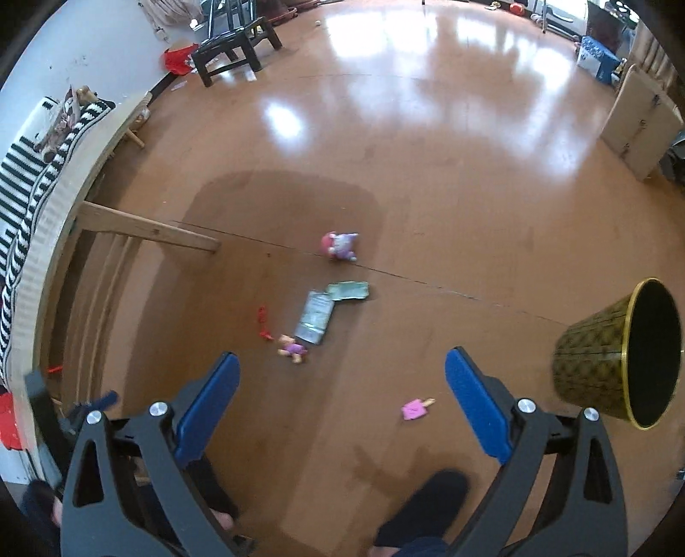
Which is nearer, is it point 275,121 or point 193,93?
point 275,121

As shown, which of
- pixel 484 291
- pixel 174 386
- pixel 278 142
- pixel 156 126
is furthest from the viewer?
pixel 156 126

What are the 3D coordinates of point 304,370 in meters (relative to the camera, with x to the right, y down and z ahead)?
(-0.082, 0.185, 0.521)

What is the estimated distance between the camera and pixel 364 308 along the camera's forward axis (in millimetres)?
536

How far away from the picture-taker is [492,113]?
2.089 ft

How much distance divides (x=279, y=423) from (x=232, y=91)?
4.729 ft

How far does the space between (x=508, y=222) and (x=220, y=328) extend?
74.2 cm

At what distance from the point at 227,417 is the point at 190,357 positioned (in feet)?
0.610

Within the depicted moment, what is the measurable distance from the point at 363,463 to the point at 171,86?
8.926 ft

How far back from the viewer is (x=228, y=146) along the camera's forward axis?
812 millimetres

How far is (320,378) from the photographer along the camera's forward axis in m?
0.510

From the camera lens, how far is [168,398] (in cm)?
56.1

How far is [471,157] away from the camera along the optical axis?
0.596m

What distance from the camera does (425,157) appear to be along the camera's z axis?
62.2 centimetres

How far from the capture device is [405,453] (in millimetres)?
428

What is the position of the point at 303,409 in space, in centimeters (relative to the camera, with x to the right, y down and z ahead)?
(-8.4, 26.6, 49.6)
